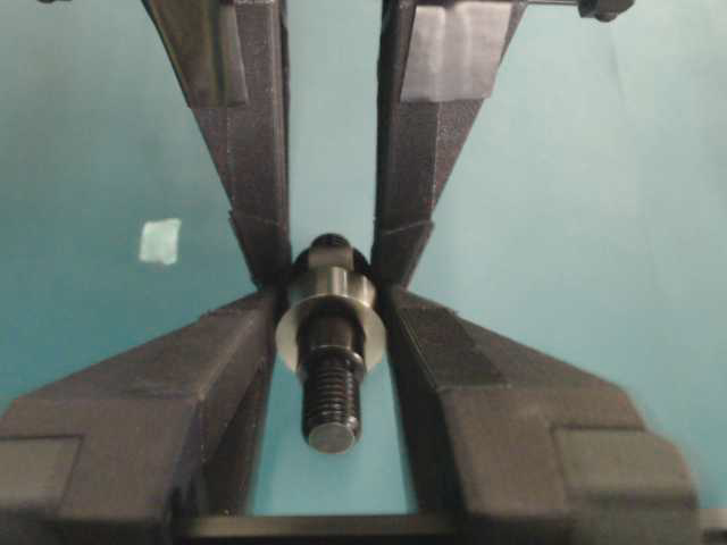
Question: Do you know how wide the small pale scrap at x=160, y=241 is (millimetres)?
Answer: My estimate is 13 millimetres.

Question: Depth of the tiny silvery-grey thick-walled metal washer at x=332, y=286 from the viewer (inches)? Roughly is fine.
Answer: That's 6 inches.

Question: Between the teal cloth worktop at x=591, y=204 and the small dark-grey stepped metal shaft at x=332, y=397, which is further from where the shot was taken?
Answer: That would be the teal cloth worktop.

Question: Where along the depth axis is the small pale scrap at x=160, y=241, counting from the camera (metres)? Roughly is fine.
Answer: Depth: 0.24 metres.

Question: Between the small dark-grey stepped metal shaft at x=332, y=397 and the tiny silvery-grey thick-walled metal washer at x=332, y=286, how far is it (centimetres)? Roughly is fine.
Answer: Just about 3 centimetres.

